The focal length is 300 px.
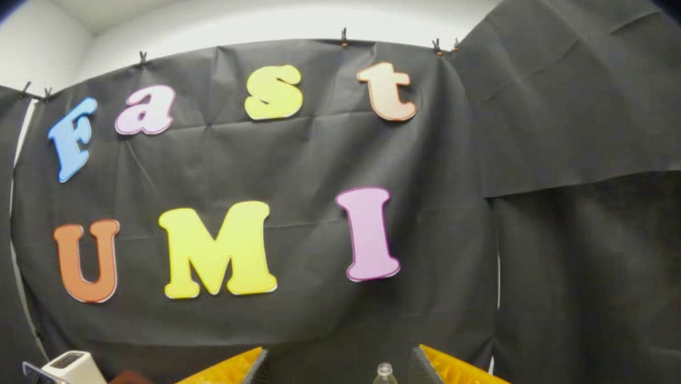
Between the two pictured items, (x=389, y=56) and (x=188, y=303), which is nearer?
(x=188, y=303)

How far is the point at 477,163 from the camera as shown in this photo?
3.100 feet

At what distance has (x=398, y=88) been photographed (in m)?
1.011

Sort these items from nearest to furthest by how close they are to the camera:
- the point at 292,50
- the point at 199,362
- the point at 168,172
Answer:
1. the point at 199,362
2. the point at 168,172
3. the point at 292,50

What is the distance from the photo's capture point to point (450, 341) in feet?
2.536

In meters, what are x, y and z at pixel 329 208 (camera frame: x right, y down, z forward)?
(-0.032, 0.055, 0.862)

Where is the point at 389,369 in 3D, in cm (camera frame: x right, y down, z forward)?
(10.4, 40.7, 47.8)

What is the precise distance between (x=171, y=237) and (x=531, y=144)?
1.110m

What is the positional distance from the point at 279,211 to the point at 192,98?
58.1 centimetres

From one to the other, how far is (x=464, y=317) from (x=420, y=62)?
1.112 meters

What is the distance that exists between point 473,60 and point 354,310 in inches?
43.55

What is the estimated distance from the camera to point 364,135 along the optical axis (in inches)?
36.92

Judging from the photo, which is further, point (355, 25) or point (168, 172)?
point (355, 25)

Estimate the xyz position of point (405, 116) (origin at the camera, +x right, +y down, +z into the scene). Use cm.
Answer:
(22.8, -31.2, 97.9)

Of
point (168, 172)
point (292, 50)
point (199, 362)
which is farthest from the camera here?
point (292, 50)

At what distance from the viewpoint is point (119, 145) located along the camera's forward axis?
29.99 inches

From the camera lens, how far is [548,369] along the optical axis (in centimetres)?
50.7

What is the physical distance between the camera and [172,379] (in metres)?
0.582

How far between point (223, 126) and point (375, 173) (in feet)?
1.742

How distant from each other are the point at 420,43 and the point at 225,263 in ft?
4.156

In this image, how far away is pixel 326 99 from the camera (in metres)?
0.964

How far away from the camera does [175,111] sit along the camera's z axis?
2.812 feet

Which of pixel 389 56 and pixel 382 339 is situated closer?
pixel 382 339
